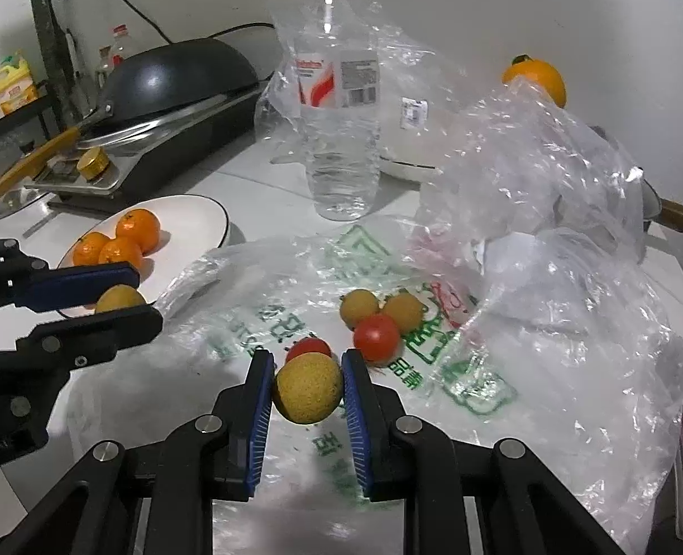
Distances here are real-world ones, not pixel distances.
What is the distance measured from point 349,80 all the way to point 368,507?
27.7 centimetres

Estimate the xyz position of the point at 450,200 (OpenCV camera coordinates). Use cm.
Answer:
(7.6, -5.3, 22.6)

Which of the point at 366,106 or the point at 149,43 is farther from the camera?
the point at 149,43

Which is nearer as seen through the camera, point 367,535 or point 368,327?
point 367,535

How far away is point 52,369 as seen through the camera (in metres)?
0.08

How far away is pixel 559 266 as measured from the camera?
0.552ft

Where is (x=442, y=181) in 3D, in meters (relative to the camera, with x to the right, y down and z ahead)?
(0.071, -0.067, 0.228)

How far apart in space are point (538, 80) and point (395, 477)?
47.2cm

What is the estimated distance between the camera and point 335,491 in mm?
146

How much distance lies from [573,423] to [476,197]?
15.0cm

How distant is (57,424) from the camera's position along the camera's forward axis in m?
0.16

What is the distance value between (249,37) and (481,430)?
0.72 metres

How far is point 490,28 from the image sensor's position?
0.39 meters

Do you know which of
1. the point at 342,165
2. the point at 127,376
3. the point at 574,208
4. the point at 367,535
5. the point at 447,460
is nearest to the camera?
the point at 447,460

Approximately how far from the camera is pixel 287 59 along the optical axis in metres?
0.34

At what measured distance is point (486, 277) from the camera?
18.6 cm

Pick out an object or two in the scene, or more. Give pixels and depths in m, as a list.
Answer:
- black wok [177, 71]: 0.398 m
- similar yellow fruit [309, 391]: 0.103 m

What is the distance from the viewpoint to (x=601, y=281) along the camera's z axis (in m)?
0.15
